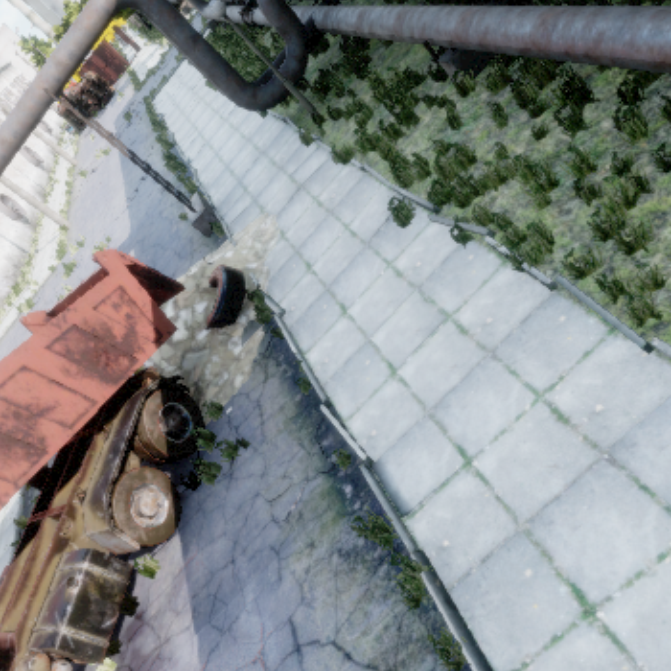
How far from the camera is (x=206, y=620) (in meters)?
8.04

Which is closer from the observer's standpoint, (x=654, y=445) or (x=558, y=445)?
(x=654, y=445)

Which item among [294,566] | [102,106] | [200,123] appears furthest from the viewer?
[102,106]

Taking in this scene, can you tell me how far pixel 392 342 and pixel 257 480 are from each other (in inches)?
113

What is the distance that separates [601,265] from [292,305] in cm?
571

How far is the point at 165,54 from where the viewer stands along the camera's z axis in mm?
44739

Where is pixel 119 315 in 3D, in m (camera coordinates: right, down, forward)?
(-3.66, -0.31, 10.15)

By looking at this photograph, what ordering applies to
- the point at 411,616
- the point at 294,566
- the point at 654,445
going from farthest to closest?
the point at 294,566 → the point at 411,616 → the point at 654,445

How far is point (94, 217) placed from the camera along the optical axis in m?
30.9

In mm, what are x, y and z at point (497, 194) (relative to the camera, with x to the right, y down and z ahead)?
(2235, -1931, 9065)

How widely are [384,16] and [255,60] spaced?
39.2ft

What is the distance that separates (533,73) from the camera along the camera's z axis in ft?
31.5

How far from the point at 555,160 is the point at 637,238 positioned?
2348 millimetres

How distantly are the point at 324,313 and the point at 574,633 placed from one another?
649 centimetres

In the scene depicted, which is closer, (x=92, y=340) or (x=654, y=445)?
(x=654, y=445)

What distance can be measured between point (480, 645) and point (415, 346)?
3.96 meters

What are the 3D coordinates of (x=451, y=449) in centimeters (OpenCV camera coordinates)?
(128, 131, 692)

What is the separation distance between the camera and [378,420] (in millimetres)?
8021

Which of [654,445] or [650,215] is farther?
[650,215]

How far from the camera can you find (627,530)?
5.20 meters

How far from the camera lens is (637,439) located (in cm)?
556

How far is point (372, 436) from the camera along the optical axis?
7926 millimetres

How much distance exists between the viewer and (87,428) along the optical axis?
10.5m
